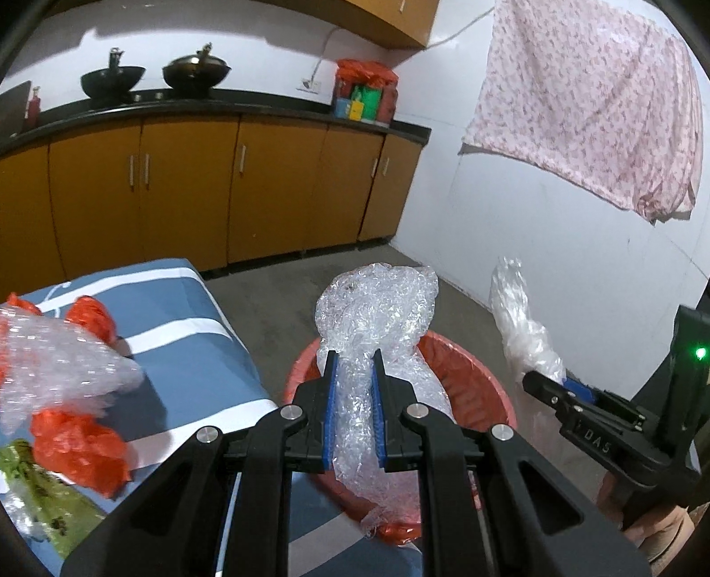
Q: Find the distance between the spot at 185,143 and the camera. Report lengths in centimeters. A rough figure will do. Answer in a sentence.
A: From where the picture was taken, the spot at 185,143 is about 73 cm away.
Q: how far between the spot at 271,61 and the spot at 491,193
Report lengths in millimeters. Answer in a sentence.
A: The vector from the spot at 271,61 to the spot at 491,193 has a length of 1460 mm.
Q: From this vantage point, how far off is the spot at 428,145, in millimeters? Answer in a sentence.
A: In this image, the depth of the spot at 428,145 is roughly 1514 mm.
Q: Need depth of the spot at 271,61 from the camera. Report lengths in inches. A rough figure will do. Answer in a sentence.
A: In camera coordinates, the spot at 271,61 has a depth of 44 in.
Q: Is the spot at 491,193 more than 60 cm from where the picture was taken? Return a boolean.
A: True
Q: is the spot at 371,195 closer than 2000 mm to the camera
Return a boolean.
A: True
